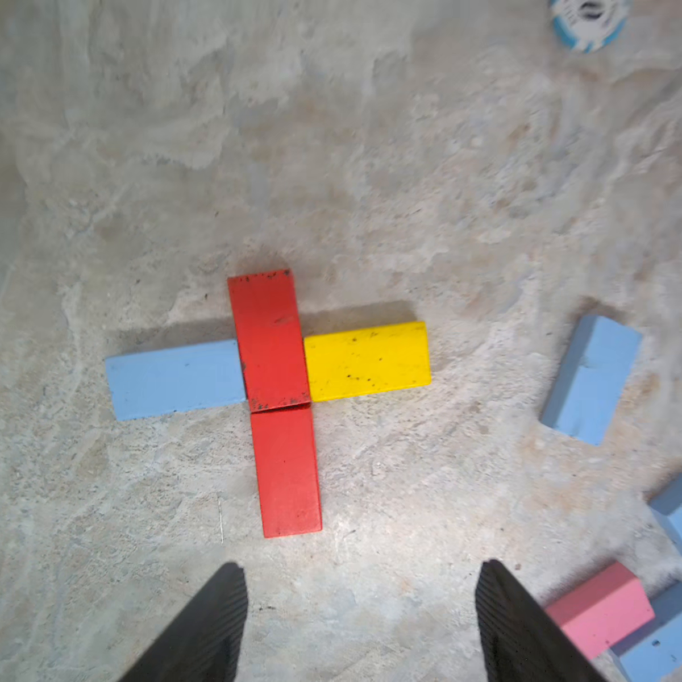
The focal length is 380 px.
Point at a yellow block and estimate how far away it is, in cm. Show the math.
Position in the image: (365, 361)
Endpoints: (307, 370), (427, 352)
Apparent size = sqrt((427 - 307)^2 + (370 - 352)^2) = 121 px
Real size: about 5.8 cm
Distance = focal length * real size / apparent size = 380 * 5.8 / 121 = 18.2 cm
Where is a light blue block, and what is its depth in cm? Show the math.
Position in the image: (191, 377)
Endpoints: (110, 389), (241, 370)
Apparent size = sqrt((241 - 110)^2 + (389 - 370)^2) = 132 px
Real size: about 5.9 cm
Distance = focal length * real size / apparent size = 380 * 5.9 / 132 = 17.0 cm
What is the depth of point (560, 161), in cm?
19.1
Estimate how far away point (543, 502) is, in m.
0.214
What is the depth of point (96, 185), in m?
0.173
